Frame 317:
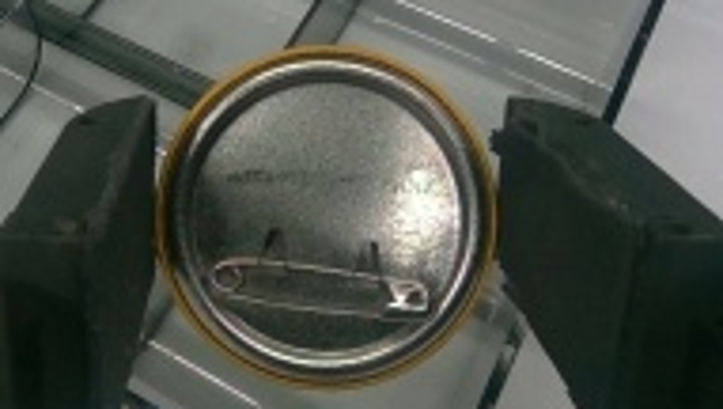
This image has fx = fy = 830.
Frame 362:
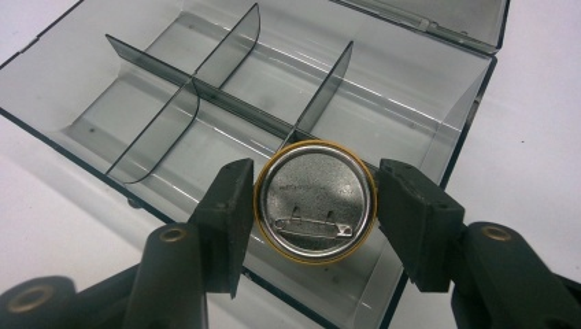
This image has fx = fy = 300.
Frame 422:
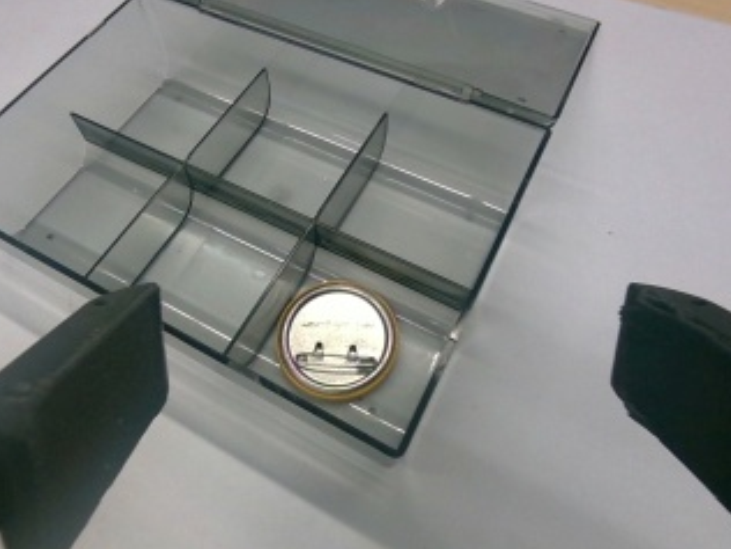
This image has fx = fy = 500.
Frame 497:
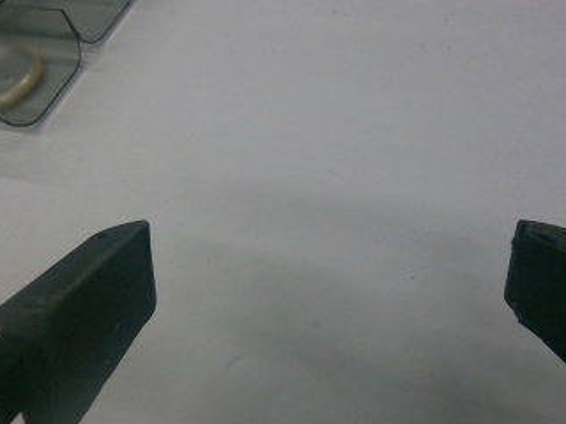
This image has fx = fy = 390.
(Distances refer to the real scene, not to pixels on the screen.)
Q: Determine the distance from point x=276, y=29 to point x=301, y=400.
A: 177 millimeters
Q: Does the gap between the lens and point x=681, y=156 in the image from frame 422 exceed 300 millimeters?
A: no
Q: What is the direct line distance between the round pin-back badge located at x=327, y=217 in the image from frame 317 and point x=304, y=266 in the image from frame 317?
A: 6 millimeters
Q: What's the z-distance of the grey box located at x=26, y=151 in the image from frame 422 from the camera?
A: 190 millimeters
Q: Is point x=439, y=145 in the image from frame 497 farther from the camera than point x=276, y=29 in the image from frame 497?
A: no
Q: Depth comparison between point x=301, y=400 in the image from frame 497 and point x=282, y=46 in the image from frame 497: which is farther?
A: point x=282, y=46 in the image from frame 497
